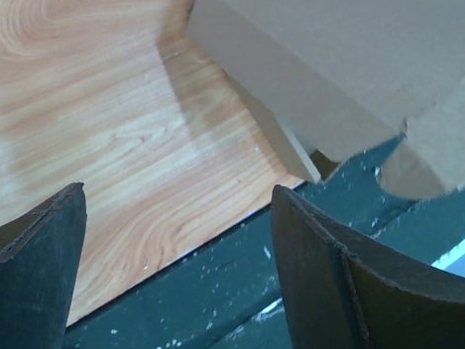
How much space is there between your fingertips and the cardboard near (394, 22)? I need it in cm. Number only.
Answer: 13.8
